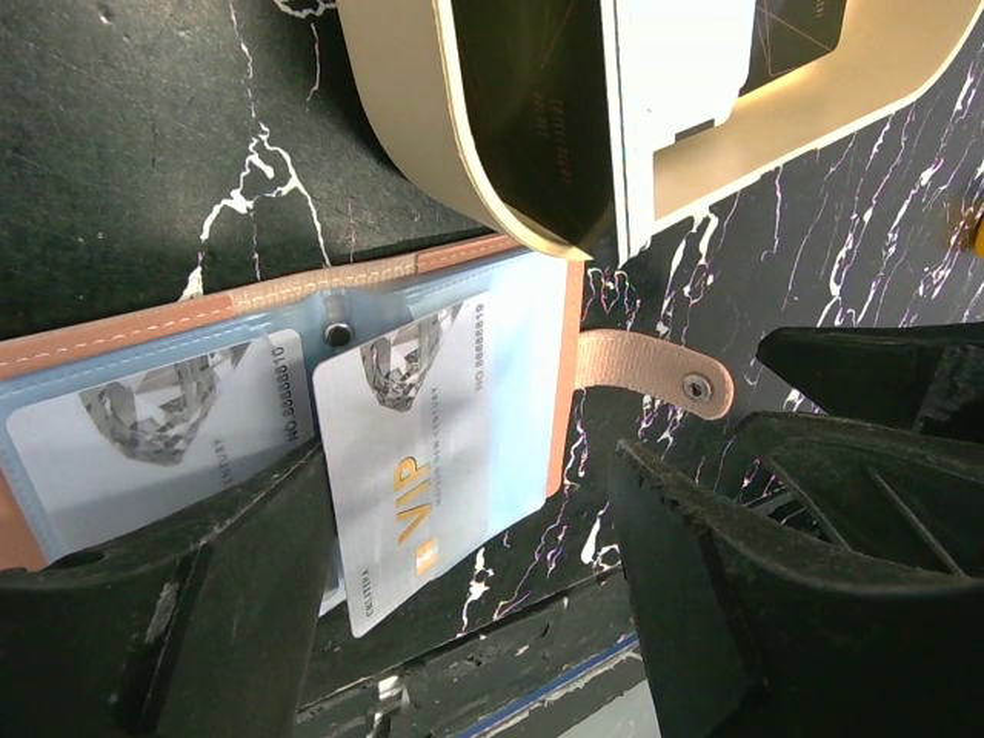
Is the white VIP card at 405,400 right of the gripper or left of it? Left
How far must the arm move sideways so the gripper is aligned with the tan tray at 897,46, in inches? Right by 5 inches
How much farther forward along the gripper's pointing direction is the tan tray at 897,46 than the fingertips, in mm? About 112 millimetres
